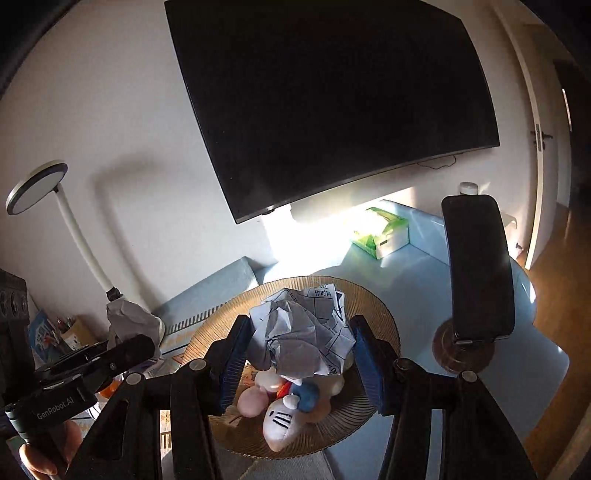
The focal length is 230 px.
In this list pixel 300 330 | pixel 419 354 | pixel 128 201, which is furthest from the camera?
pixel 128 201

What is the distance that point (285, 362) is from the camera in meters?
0.092

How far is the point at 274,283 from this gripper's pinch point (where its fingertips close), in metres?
0.235

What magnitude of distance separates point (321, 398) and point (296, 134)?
39.8cm

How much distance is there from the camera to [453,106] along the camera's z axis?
411 millimetres

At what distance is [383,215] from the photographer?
17.90 inches

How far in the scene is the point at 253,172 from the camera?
367 millimetres

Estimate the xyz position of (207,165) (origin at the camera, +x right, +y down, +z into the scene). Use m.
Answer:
(-0.194, -0.205, 0.426)

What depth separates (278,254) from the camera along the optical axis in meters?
0.560

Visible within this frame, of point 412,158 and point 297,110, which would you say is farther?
point 412,158

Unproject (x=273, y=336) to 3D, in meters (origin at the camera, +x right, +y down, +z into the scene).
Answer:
(-0.011, 0.033, 0.095)

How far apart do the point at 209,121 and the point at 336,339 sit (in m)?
0.376

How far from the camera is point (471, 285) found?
0.609ft

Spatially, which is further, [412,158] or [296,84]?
[412,158]

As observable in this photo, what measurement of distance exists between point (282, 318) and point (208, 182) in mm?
437

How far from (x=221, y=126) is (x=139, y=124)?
225mm

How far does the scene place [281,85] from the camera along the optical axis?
311 mm

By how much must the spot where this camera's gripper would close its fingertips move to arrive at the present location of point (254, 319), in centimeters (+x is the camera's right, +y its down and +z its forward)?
(-2.2, -0.8, -2.1)

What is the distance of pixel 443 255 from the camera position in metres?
0.371

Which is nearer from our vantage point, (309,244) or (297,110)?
(297,110)

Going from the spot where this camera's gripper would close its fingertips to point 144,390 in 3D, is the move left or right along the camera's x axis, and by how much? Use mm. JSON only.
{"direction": "left", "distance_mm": 55}

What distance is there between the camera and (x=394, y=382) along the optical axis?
0.067 metres

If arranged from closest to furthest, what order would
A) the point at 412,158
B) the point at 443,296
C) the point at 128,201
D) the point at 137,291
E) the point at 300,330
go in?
the point at 300,330 < the point at 443,296 < the point at 128,201 < the point at 412,158 < the point at 137,291

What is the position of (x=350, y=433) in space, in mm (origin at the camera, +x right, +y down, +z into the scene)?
(41, 135, 139)

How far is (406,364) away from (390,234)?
0.396 meters

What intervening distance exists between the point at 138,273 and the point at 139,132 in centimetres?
33.9

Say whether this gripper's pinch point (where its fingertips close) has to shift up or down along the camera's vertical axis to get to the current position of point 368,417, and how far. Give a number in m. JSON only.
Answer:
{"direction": "down", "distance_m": 0.091}
